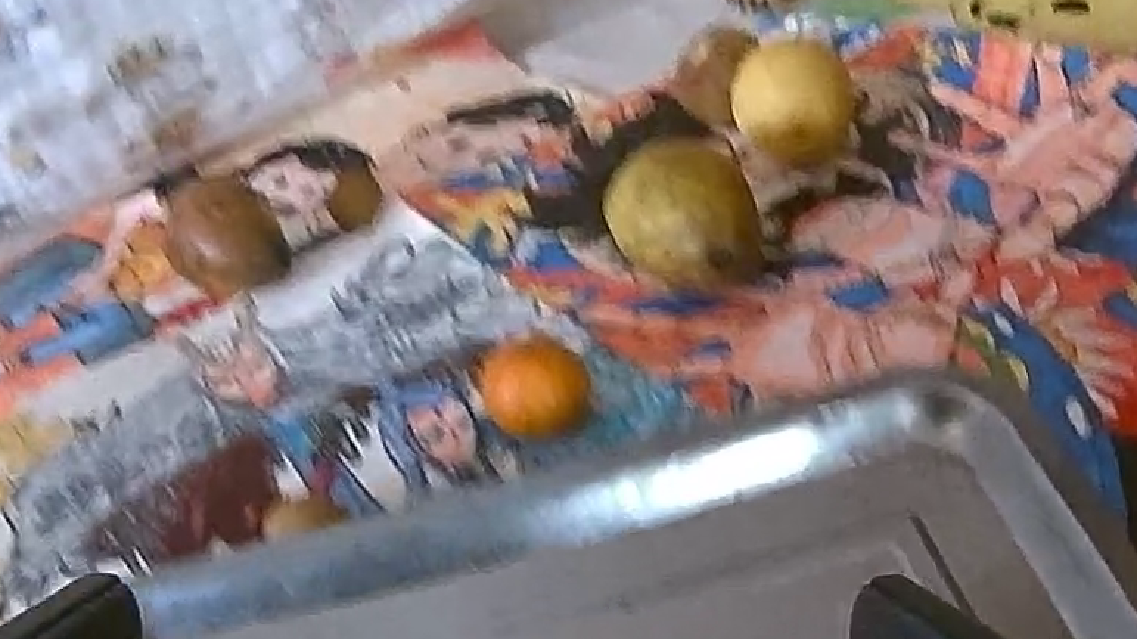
between the orange fruit at 536,384 and the large brown oval fruit at 683,217, the smaller one irl is the orange fruit.
Toward the large brown oval fruit at 683,217, the orange fruit at 536,384 must move in the image in this vertical direction: up.
